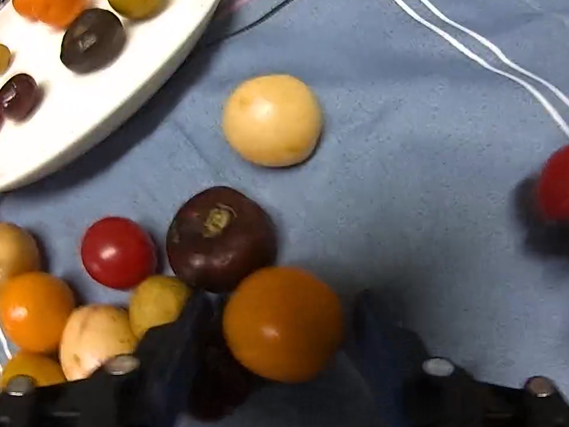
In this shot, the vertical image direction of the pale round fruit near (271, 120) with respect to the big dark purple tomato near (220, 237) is up.
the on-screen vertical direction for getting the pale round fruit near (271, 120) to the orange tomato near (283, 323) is down
